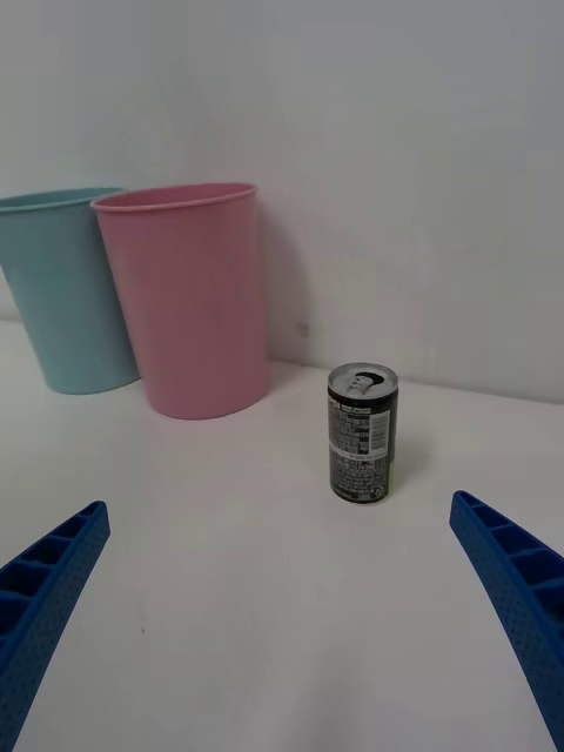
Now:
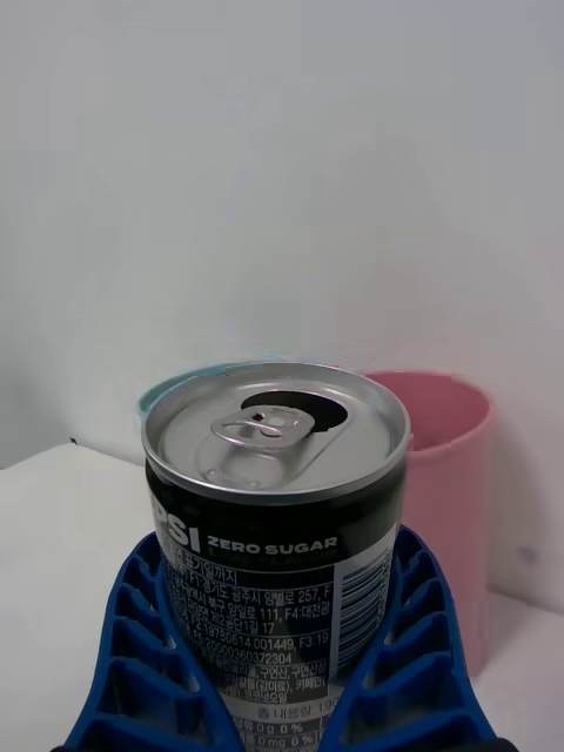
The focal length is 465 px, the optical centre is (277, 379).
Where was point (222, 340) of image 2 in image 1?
[61, 171]
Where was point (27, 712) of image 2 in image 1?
out of view
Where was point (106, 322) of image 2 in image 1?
out of view
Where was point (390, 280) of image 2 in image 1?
[194, 103]
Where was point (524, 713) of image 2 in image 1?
[280, 412]
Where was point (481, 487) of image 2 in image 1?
[247, 249]
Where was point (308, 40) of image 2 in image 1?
out of view
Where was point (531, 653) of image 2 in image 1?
[295, 387]
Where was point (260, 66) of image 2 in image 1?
out of view
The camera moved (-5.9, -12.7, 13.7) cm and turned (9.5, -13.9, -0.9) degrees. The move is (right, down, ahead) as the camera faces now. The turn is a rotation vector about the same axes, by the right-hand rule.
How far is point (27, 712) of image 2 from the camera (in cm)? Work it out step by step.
Same point in image 1: out of view, so can't triangulate
Depth ≈ 39.6 cm
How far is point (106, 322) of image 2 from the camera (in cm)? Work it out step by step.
Same point in image 1: out of view, so can't triangulate
Depth ≈ 73.0 cm
